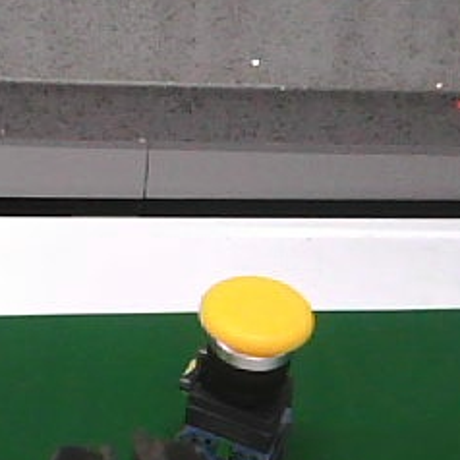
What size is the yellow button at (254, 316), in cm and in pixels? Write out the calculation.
Real span: about 3.8 cm
Endpoints: (200, 316), (314, 316)
Span in pixels = 314 - 200 = 114 px
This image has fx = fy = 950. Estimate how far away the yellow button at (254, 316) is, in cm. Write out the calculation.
Distance from the camera = focal length * real span / span in pixels = 950 * 3.8 / 114 = 31.7 cm
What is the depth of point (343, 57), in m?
0.60
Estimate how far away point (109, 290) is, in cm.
55.7
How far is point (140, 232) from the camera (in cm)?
60.4
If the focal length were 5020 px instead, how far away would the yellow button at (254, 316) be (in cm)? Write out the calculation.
Distance from the camera = focal length * real span / span in pixels = 5020 * 3.8 / 114 = 167.3 cm
